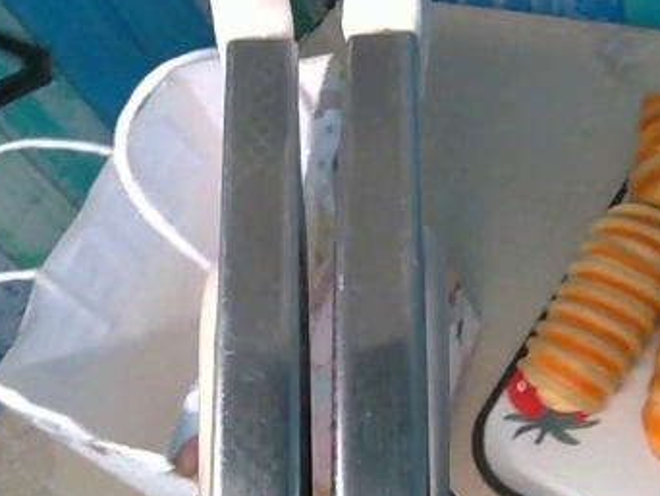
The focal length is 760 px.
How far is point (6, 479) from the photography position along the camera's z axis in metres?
0.65

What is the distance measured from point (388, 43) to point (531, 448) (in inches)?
17.85

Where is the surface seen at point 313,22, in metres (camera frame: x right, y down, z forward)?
(-0.020, -0.276, 0.932)

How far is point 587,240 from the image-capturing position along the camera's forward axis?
0.52m

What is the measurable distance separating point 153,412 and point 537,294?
0.964 ft

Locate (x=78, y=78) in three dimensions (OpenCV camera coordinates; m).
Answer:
(-0.244, -0.164, 0.731)

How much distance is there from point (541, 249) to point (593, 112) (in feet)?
0.46

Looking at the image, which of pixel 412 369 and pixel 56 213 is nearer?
pixel 412 369

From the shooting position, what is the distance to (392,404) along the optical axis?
0.07 m

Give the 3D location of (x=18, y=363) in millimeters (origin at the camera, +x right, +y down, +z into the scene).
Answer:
(-144, 54, 345)

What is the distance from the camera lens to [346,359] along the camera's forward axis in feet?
0.23

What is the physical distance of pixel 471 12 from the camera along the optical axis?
773 mm

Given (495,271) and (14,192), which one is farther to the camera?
(14,192)

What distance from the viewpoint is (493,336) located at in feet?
1.81

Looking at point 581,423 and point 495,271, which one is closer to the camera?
point 581,423

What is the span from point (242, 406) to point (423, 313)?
0.063 feet

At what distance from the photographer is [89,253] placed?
38.5 cm

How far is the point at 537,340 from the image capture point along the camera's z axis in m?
0.50

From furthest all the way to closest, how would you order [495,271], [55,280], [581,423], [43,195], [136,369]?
[43,195] > [495,271] > [581,423] > [136,369] > [55,280]

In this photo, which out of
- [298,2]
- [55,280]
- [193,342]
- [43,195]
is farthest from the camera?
[298,2]

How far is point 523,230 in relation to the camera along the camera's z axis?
595mm

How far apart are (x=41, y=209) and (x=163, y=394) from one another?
38.9cm
